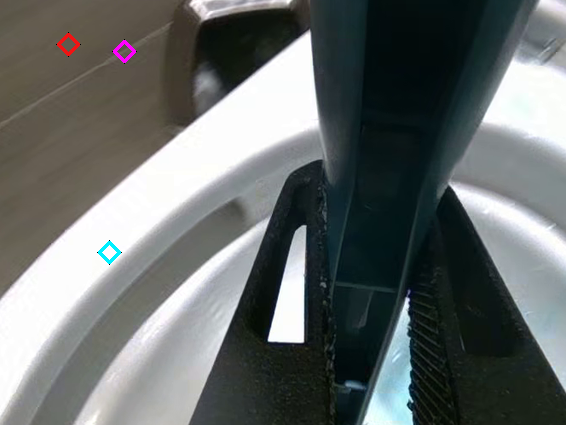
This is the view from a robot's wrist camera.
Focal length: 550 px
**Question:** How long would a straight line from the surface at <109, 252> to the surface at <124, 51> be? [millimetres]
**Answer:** Estimated: 416mm.

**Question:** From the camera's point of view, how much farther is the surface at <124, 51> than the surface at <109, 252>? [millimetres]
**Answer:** Just about 347mm.

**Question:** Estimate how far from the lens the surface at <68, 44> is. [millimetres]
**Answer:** Its depth is about 610mm.

